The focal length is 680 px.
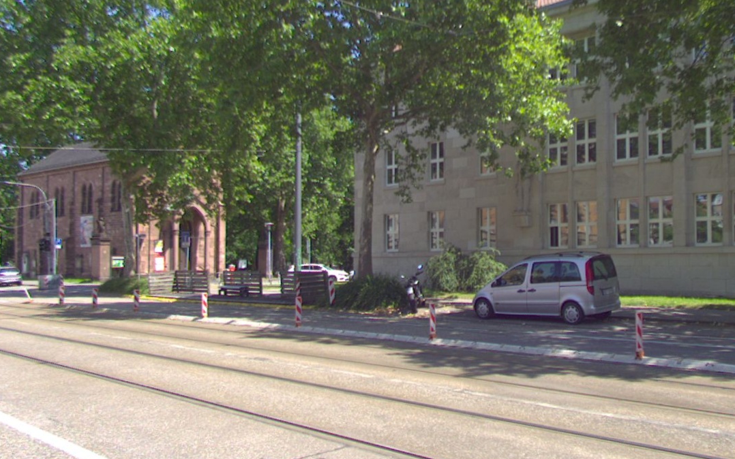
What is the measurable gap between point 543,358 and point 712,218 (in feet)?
57.7

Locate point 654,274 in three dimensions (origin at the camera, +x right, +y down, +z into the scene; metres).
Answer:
(11.25, 1.71, 25.72)

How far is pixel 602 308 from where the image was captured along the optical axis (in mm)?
16987

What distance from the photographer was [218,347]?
1275 cm

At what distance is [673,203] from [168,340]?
19913mm

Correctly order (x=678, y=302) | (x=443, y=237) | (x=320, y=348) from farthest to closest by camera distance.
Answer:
(x=443, y=237), (x=678, y=302), (x=320, y=348)

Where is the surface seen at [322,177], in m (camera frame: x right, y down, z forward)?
(-4.13, -4.84, 66.03)

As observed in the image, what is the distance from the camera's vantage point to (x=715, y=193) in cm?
2454

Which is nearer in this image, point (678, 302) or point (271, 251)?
point (678, 302)

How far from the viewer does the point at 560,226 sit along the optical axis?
2954 centimetres

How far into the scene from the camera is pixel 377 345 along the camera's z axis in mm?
12492

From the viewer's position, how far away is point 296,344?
1302 centimetres

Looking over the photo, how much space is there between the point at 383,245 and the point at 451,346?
82.7 ft

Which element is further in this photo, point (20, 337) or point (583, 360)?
point (20, 337)

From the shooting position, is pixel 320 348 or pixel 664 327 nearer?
pixel 320 348

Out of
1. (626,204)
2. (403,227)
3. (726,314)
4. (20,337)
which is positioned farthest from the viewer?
(403,227)

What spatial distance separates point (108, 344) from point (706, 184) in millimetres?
21371

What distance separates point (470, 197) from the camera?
3275 cm

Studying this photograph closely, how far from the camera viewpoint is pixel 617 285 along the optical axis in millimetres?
17411

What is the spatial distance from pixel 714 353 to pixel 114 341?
1125 centimetres

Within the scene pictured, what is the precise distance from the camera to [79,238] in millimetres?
59849

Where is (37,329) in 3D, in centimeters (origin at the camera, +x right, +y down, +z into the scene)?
(-777, 233, 1690)

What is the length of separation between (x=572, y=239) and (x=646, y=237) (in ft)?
11.1
